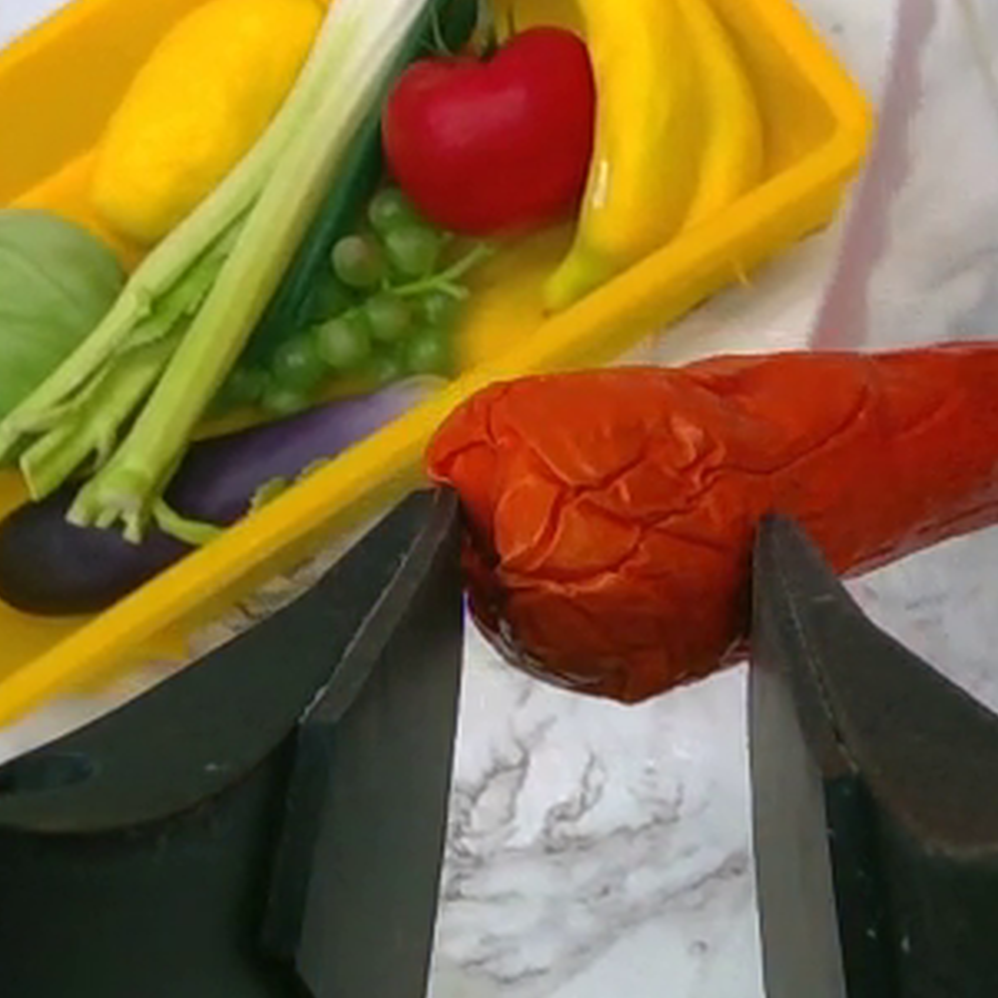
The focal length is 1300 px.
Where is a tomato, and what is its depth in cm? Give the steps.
Position in the image: (489, 137)
Opposite edges: (391, 162), (590, 113)
Span in pixels = √((590 − 391)² + (162 − 113)²) = 205 px
Real span ≈ 7.2 cm
Distance = focal length × real span ÷ span in pixels = 1300 × 7.2 ÷ 205 = 45.7 cm
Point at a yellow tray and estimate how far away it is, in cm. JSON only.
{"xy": [8, 134], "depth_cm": 53.2}
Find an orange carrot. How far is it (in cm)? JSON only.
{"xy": [621, 485], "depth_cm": 13.4}
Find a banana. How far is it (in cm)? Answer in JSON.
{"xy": [651, 104], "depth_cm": 43.2}
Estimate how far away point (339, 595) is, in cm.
11.2
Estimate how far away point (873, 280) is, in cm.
46.7
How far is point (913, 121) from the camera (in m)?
0.483
